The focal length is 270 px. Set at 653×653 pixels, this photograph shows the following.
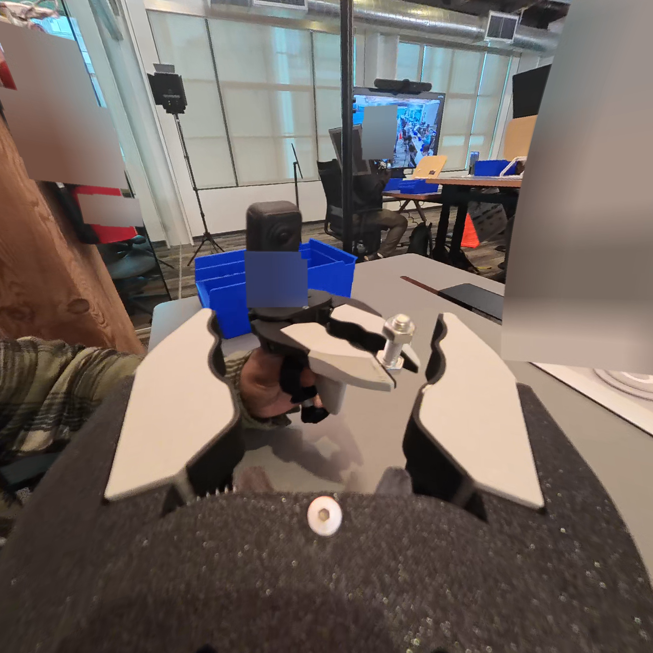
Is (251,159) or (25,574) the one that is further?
(251,159)

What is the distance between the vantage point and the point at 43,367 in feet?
0.94

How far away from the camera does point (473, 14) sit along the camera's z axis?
172.86 inches

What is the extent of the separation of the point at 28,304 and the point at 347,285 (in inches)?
25.31

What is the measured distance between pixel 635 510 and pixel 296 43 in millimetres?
6049

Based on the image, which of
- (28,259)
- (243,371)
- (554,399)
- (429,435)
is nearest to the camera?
(429,435)

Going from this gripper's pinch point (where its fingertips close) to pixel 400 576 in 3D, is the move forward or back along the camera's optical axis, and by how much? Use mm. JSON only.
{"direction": "back", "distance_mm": 101}

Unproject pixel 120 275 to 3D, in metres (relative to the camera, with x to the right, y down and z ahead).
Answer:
(-1.460, -0.363, 1.942)

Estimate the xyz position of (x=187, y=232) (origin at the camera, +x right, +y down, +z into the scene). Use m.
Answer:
(-2.215, -1.504, 4.367)

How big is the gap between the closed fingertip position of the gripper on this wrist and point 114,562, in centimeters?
11.5

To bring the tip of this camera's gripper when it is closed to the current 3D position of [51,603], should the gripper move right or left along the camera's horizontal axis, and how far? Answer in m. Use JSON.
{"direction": "left", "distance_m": 0.042}

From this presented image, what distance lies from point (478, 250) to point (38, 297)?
4.01 metres

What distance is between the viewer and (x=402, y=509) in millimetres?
50

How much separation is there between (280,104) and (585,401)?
5.66 meters

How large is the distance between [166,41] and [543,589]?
5678 mm

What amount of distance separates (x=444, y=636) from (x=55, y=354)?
41.4 centimetres

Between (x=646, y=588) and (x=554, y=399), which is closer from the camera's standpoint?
(x=646, y=588)

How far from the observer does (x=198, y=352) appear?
0.305 ft

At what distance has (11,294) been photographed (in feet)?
1.75

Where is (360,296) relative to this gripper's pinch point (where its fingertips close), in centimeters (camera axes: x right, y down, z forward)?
(7.7, -6.1, 48.9)

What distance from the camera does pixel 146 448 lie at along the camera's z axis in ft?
0.21

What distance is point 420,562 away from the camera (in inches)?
1.73

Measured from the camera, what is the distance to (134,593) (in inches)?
1.58

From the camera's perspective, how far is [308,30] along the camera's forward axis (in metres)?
4.19

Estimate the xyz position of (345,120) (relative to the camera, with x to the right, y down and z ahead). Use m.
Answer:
(0.080, -0.883, 1.176)

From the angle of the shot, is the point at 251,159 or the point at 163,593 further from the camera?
the point at 251,159

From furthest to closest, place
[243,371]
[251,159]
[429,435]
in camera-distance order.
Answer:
[251,159] > [243,371] > [429,435]
